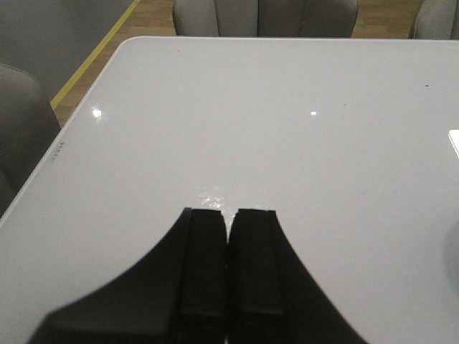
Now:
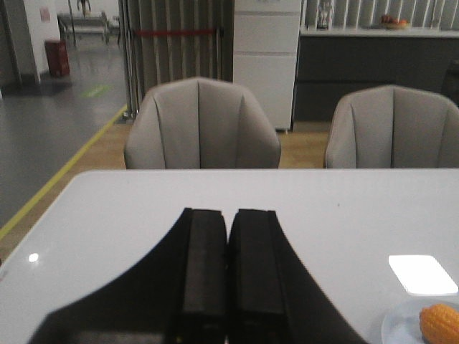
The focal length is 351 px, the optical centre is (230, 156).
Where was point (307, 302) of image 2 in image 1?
on the gripper
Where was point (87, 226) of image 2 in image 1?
[138, 101]
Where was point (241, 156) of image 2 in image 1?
[307, 20]
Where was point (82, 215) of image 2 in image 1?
[133, 88]
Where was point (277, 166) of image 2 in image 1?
[350, 34]
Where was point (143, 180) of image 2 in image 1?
[194, 50]
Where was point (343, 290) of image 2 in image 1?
[422, 191]
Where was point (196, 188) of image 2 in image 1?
[254, 60]
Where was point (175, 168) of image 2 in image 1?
[229, 34]
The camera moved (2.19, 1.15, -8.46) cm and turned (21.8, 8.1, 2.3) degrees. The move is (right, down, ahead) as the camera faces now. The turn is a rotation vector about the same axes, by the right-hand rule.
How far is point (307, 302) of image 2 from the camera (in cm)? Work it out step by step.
Match in image 1: it moves with the camera, so can't triangulate
Depth by eye ≈ 7.4 cm
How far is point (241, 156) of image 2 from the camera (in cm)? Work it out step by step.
Match in image 1: (307, 20)
Lens distortion: small
Corrected for the turn = (307, 20) rotated by (-21.8, -8.1, -2.3) degrees = (250, 159)
Parallax in x = 250 - 241 = 9 px, too small to triangulate
Depth by eye ≈ 113.9 cm
